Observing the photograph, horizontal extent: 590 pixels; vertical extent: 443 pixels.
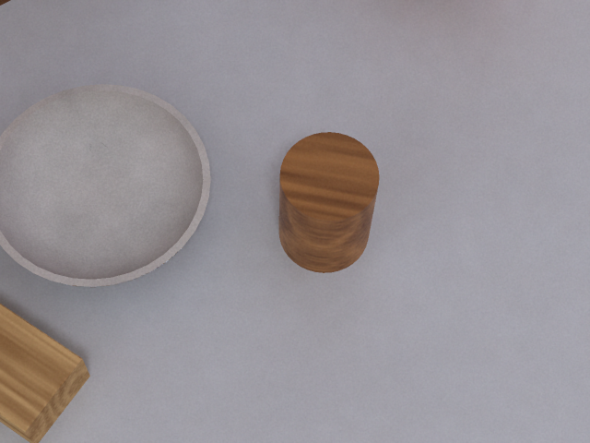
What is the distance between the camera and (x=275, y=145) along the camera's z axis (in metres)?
0.485

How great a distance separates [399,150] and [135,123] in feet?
0.361

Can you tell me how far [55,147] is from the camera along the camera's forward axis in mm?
474

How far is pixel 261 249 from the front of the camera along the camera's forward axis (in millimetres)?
465

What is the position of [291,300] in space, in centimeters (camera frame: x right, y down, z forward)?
(-0.1, 3.1, 45.6)

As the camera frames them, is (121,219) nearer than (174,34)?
Yes

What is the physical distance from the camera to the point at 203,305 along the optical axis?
17.87 inches

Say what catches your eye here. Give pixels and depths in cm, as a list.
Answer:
- bowl (100, 185): 47.1 cm

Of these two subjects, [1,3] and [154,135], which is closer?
[154,135]

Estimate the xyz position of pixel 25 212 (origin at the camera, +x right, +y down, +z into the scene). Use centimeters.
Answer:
(-10.7, -0.3, 46.1)

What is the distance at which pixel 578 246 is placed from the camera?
0.468 meters

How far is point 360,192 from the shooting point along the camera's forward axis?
1.383 ft

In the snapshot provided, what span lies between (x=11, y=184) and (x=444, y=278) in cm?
17.7

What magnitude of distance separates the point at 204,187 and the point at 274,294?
0.165 feet

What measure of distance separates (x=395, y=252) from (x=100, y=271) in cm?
11.7

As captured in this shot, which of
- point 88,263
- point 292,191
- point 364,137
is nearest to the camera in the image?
point 292,191

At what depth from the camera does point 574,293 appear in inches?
18.09

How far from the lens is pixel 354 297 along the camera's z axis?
45.7 cm
